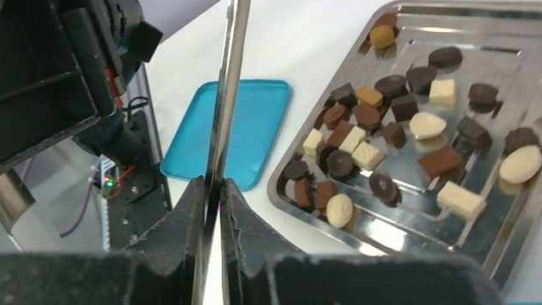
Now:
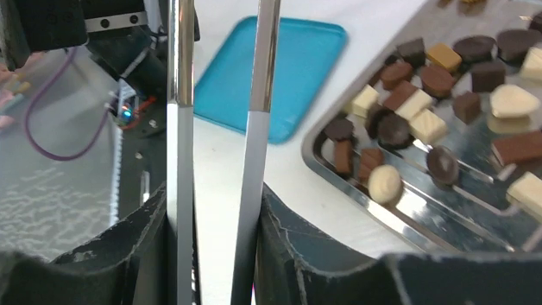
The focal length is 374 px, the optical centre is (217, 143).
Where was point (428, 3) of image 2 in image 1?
[351, 53]
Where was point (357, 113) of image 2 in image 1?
[309, 153]
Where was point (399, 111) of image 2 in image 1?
[341, 146]
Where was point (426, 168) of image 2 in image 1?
[371, 191]
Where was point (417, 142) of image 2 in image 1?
[362, 171]
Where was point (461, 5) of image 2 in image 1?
[377, 52]
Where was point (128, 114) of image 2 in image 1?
[110, 184]
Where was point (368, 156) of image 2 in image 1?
[323, 189]
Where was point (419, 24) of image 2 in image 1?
[346, 71]
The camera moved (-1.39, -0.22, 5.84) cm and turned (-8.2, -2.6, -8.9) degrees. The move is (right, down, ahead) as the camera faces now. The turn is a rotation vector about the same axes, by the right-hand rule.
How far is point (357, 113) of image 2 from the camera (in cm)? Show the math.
In image 1: (309, 153)
Lens distortion: small
Without the rotation = (309, 153) rotated by (8.2, 2.6, 8.9) degrees = (329, 115)
Shift in x = 329 − 357 = -28 px
Pixels from centre = 329 − 217 = 112 px
Depth = (focal length × move right − pixels from centre × move ahead) / shift = (374 × (-1.39) − 112 × 5.84) / (-28) = (-519.86 − 654.08) / (-28) = -1173.94 / (-28) = 41.9 cm
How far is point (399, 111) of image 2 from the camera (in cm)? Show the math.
In image 1: (341, 146)
Lens distortion: small
Without the rotation = (341, 146) rotated by (8.2, 2.6, 8.9) degrees = (363, 113)
Shift in x = 363 − 399 = -36 px
Pixels from centre = 363 − 217 = 146 px
Depth = (focal length × move right − pixels from centre × move ahead) / shift = (374 × (-1.39) − 146 × 5.84) / (-36) = (-519.86 − 852.64) / (-36) = -1372.5 / (-36) = 38.1 cm
